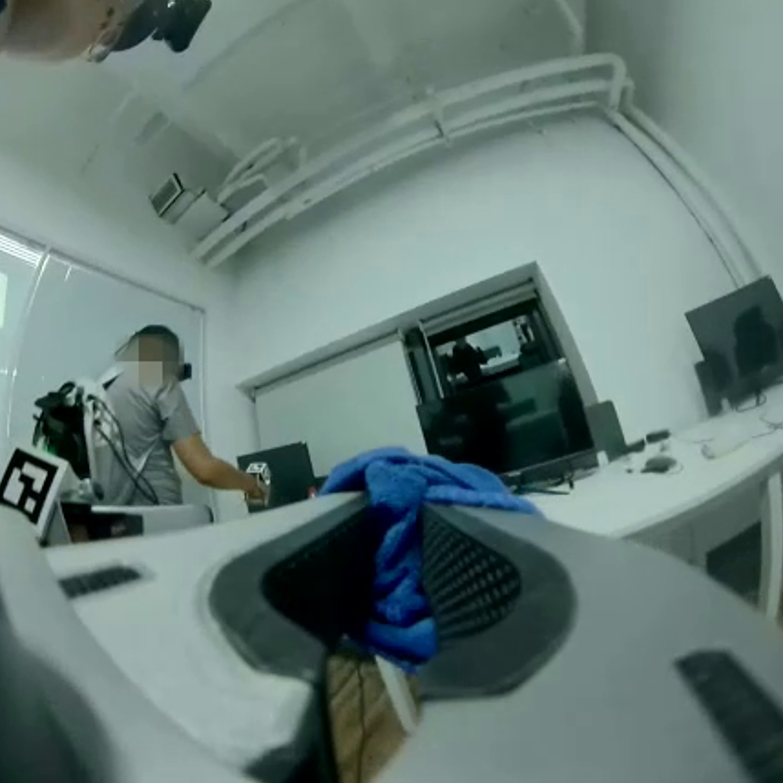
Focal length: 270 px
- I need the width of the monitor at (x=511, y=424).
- ~35.2 cm
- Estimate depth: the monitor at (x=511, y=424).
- ~97.0 cm
